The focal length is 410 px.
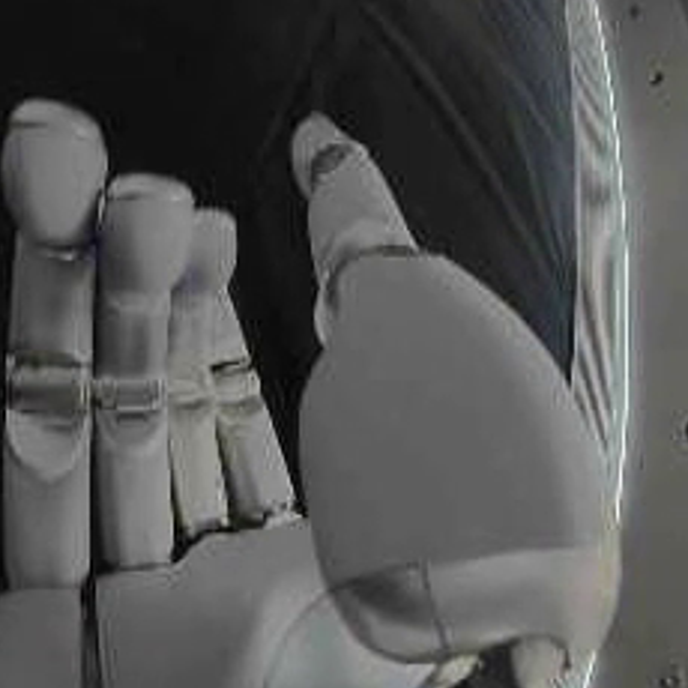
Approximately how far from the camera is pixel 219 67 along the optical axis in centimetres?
59.8

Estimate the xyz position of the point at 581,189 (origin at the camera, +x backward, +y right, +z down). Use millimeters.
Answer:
(-1640, 1115, -539)

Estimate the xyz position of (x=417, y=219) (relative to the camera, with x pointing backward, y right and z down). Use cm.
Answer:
(-89.0, 16.9, -22.3)

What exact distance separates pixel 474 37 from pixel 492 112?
0.731 ft

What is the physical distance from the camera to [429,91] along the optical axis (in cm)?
96.4

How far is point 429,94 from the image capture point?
96.3 cm

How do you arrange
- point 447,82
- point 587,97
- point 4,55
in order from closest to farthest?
point 4,55
point 447,82
point 587,97

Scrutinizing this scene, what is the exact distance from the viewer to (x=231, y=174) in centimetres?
60.8

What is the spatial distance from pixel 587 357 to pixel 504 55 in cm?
95.5

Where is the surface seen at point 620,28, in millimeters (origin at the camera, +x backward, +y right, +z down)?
(-1687, 1605, -1347)

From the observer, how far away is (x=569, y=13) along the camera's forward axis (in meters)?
2.00

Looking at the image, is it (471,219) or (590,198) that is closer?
(471,219)

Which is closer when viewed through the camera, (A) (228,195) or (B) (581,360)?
(A) (228,195)

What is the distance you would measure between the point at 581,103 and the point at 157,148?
215.2cm

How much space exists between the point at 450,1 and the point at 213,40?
0.89 meters

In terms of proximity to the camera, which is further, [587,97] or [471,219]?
[587,97]

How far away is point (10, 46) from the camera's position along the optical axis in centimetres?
37.6

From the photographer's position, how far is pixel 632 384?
136.4 cm

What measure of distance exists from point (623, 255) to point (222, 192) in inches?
66.45

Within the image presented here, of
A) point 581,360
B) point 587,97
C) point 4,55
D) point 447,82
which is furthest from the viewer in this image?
point 587,97

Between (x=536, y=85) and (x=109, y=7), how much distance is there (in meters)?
1.62

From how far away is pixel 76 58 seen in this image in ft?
1.45

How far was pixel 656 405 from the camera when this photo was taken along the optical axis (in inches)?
50.55
